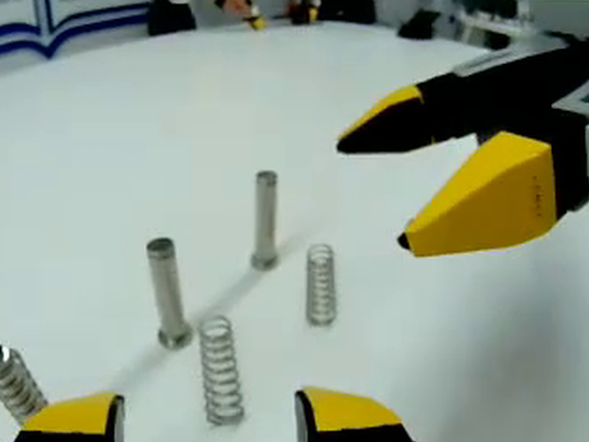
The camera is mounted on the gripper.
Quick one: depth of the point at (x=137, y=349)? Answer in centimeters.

about 17.5 centimeters

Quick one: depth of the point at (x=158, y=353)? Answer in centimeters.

about 17.5 centimeters

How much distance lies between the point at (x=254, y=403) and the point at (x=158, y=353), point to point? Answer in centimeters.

about 5.3 centimeters

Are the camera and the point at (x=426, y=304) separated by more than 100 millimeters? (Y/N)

Y

